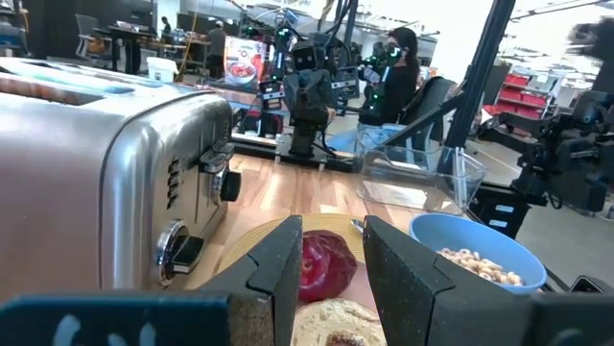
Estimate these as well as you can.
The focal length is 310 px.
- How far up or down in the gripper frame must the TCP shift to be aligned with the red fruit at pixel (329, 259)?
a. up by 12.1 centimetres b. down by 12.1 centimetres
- b
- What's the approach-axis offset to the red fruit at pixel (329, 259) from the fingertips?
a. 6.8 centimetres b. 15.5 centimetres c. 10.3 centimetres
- b
